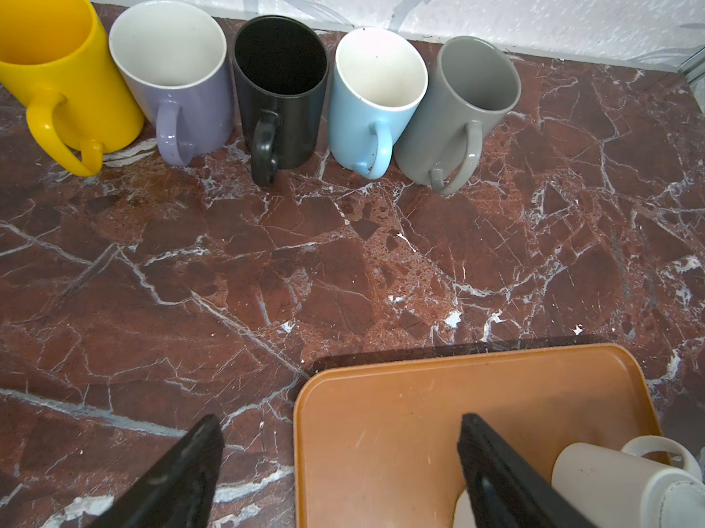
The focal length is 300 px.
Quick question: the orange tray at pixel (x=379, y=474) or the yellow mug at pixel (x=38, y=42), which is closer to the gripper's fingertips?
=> The orange tray.
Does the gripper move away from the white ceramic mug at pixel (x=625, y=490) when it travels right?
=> No.
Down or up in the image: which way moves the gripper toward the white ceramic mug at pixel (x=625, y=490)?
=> Down.
